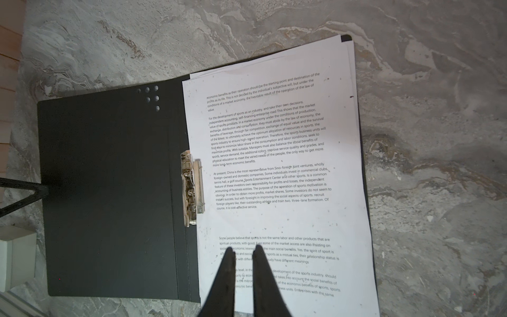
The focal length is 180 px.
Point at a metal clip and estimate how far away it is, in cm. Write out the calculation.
Location: (192, 186)
Edge pixels: (182, 188), (202, 187)
Size in pixels = √((202 − 182)² + (188 − 187)²) = 20 px
Real size ≈ 3.0 cm
Distance from the camera = focal length × real size / size in pixels = 180 × 3.0 / 20 = 27.0 cm
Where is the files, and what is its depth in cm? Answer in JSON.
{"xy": [288, 192], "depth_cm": 21.8}
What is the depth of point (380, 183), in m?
0.20
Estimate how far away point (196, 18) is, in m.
0.26
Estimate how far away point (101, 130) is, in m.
0.30
